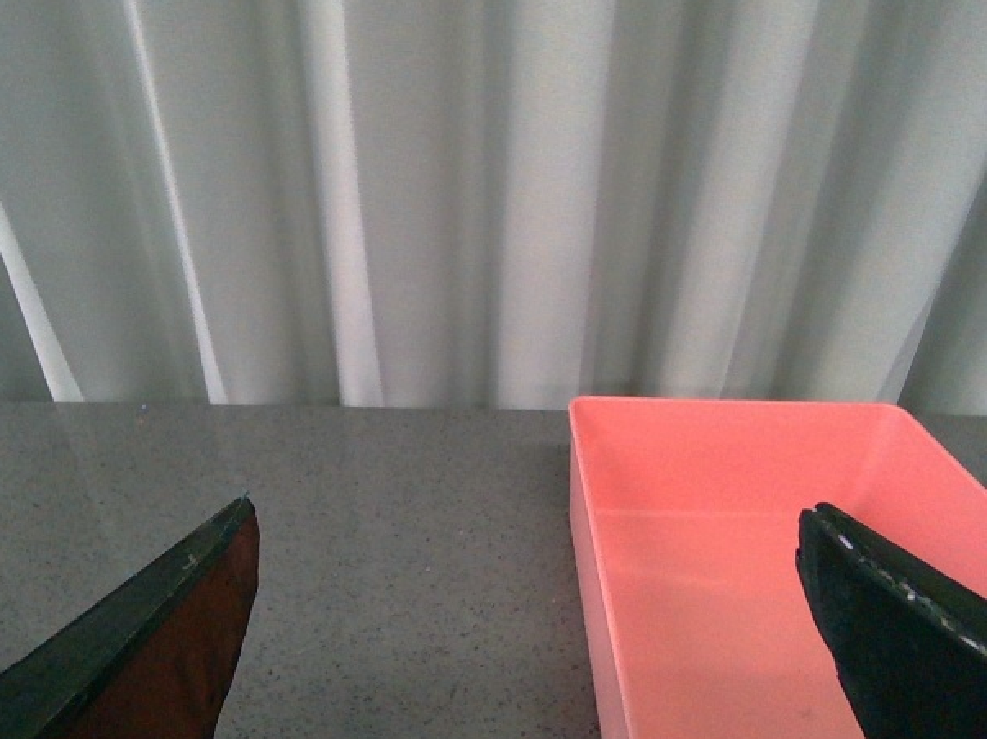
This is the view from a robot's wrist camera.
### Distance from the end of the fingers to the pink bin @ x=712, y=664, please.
38.0 cm

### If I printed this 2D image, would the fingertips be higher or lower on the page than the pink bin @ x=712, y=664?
higher

